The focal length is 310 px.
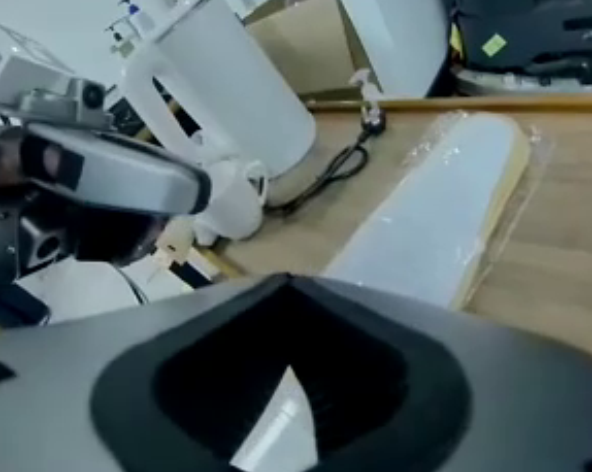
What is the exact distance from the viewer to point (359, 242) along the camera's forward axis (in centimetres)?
27.1

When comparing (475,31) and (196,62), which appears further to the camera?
(475,31)

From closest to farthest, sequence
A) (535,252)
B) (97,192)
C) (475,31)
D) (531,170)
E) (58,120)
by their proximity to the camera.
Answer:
(97,192) < (58,120) < (535,252) < (531,170) < (475,31)

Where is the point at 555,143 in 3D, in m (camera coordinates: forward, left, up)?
(0.229, -0.239, 0.068)

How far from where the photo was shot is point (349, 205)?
0.344 m

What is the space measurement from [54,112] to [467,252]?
12.19 inches

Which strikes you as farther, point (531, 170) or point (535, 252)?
point (531, 170)

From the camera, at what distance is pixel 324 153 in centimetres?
41.9

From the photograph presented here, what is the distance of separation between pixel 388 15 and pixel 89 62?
2876 millimetres

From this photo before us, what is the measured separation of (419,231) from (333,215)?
12.1 centimetres

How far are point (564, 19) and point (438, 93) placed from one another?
415mm

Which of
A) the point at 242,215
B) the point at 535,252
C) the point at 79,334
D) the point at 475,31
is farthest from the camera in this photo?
the point at 475,31

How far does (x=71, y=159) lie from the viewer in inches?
5.17

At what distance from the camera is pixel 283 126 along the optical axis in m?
0.413

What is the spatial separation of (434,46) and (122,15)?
967 mm

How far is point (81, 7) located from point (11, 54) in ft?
10.462

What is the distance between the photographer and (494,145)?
0.827 feet

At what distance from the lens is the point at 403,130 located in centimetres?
35.1

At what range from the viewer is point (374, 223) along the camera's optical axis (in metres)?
0.273

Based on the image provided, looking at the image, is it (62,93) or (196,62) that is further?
(196,62)

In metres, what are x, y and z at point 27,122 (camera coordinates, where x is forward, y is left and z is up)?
(0.143, 0.159, 0.054)

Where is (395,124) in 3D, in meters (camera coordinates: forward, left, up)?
(0.365, -0.126, 0.135)

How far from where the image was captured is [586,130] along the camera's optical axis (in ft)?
0.696
